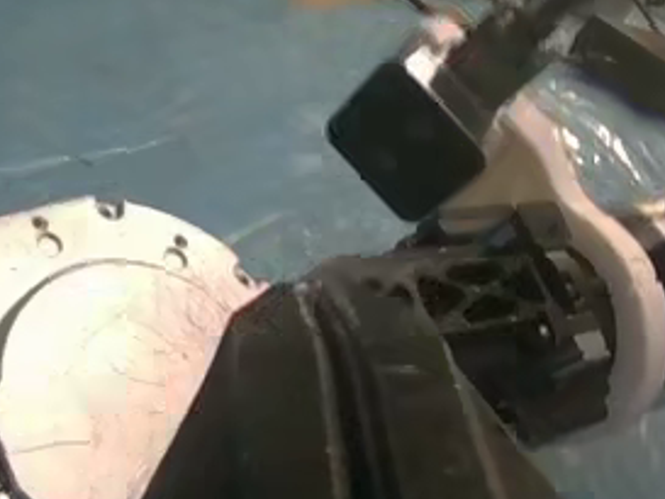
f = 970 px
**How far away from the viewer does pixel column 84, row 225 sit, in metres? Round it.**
I'd say 0.20 m.

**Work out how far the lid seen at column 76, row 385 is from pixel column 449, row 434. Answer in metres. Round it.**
About 0.12 m apart.

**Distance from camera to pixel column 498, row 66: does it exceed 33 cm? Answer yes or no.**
no

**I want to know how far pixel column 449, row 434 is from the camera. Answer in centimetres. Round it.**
It's 7 cm away.

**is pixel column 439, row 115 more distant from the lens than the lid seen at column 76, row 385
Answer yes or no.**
yes

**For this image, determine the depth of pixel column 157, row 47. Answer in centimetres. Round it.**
Looks like 46 cm.

